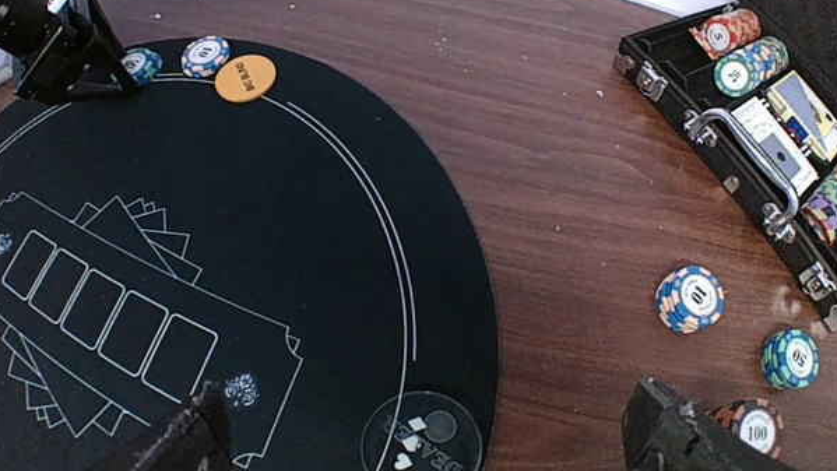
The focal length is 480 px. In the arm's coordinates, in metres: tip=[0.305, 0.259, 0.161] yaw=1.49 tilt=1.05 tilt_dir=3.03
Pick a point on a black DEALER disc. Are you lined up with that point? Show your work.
Black DEALER disc: at (421, 449)
Going straight down, the gripper lands at: (418, 447)
Gap right in the image ≈ 0.001 m
Gap up in the image ≈ -0.001 m
Image right, in the arm's axes = (cos(yaw), sin(yaw)) = (cos(1.49), sin(1.49)) = (0.081, 0.997)
Image up, in the arm's axes = (-sin(yaw), cos(yaw)) = (-0.997, 0.081)
Move = gap right · image right + gap up · image up = 0.001 · (0.081, 0.997) + (-0.001) · (-0.997, 0.081) = (0.001, 0.001) m
New position = tip + move = (0.305, 0.259) + (0.001, 0.001) = (0.306, 0.260) m
Length of the move = √(0.001² + 0.001²) = 0.001 m
Lined up (within 0.02 m)? 0.001 < 0.02, so yes
